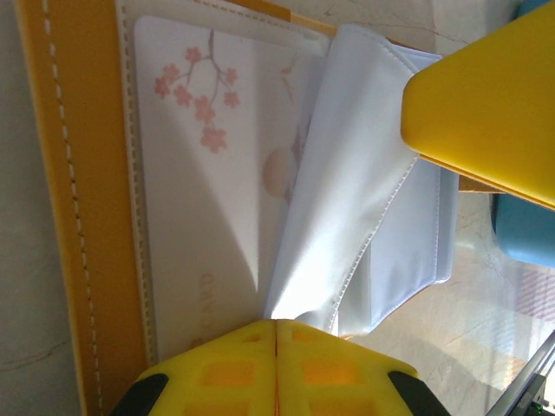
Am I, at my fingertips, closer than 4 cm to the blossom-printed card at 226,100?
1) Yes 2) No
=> 2
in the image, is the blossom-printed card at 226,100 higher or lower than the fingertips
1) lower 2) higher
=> 2
